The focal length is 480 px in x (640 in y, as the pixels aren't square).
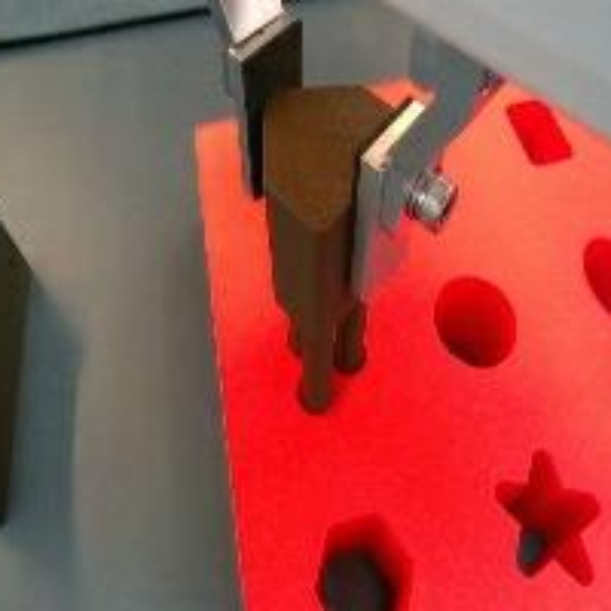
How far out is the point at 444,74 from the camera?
95 millimetres

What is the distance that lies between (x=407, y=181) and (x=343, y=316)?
55 mm

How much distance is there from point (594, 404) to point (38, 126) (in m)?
0.364

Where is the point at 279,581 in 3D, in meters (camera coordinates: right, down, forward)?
(-0.009, 0.074, 0.167)

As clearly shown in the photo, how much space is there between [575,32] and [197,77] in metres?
0.331

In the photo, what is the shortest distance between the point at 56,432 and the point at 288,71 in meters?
0.190

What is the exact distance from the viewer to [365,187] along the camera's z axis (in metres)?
0.121

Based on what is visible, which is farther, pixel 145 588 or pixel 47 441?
pixel 47 441

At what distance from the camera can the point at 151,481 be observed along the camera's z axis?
0.234 metres

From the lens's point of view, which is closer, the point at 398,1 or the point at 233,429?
the point at 398,1

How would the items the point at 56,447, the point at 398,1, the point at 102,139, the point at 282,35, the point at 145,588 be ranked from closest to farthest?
the point at 398,1 → the point at 282,35 → the point at 145,588 → the point at 56,447 → the point at 102,139

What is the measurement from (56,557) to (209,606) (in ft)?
0.249

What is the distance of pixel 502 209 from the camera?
9.27 inches

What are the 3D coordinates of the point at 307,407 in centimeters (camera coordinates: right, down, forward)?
(0.1, 3.1, 19.2)

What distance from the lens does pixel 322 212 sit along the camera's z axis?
123 mm

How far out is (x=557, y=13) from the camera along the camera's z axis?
0.205 feet

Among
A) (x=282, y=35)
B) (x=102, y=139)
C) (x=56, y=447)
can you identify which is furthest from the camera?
(x=102, y=139)

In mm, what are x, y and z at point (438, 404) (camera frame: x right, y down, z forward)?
(54, 30, 194)

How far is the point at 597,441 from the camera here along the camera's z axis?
0.187m

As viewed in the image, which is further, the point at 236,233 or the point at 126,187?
the point at 126,187

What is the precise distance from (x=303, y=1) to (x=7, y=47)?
240mm

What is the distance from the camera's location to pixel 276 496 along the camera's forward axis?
0.180 meters

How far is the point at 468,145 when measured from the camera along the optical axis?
0.832ft
